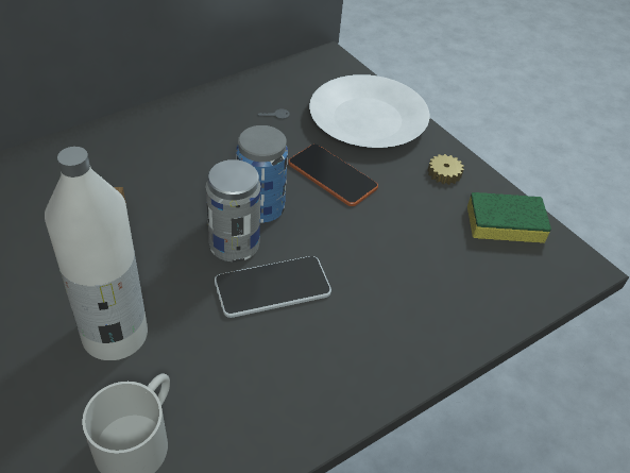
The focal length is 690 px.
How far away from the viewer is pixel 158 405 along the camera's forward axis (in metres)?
0.762

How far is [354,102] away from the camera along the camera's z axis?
1.296m

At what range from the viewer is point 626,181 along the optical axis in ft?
7.524

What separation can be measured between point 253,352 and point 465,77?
2003 mm

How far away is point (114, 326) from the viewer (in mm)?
834

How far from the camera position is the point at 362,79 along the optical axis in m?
1.320

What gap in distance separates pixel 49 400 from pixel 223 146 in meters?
0.532

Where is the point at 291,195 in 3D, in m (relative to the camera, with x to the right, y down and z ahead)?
(-0.039, -0.068, 1.119)

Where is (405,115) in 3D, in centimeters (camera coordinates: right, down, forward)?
(16.5, -22.3, 127.4)

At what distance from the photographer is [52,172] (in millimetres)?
1115

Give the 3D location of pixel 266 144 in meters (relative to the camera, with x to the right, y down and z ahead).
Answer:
(-0.071, -0.133, 0.985)

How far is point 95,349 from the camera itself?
868mm

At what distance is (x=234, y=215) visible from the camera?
93.5 cm

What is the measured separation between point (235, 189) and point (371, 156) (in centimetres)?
35.8

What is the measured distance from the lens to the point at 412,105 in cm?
128.2

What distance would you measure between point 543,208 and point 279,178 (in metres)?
0.415

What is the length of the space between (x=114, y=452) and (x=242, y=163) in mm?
418
